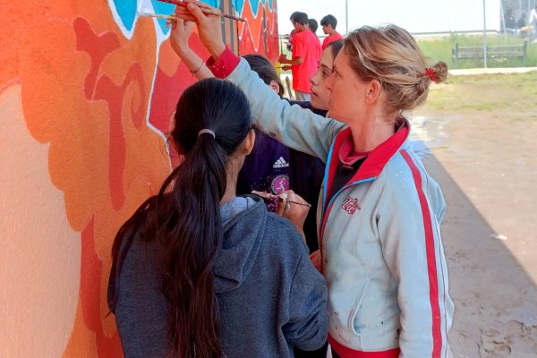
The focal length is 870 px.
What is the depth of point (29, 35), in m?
2.083
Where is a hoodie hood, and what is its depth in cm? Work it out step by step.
Location: (239, 241)
Edges: (226, 291), (251, 196)
Size in pixels = sqrt((251 - 226)**2 + (291 - 196)**2) = 98 px
True size ~ 23.5 cm
Distance = focal length * true size / size in pixels = 870 * 23.5 / 98 = 208.6 cm
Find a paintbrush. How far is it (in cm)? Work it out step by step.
Location: (277, 197)
Edges: (251, 191), (311, 206)
Size in pixels = sqrt((311 - 251)**2 + (206 - 191)**2) = 62 px
True size ~ 16.8 cm
Distance = focal length * true size / size in pixels = 870 * 16.8 / 62 = 235.7 cm
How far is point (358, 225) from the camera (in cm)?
230.3
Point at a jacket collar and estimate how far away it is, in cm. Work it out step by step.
Location: (370, 160)
Edges: (325, 175), (409, 132)
Size in pixels = sqrt((409 - 325)**2 + (175 - 132)**2) = 94 px
True size ~ 25.4 cm
Distance = focal length * true size / size in pixels = 870 * 25.4 / 94 = 235.1 cm
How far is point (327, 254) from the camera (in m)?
2.401
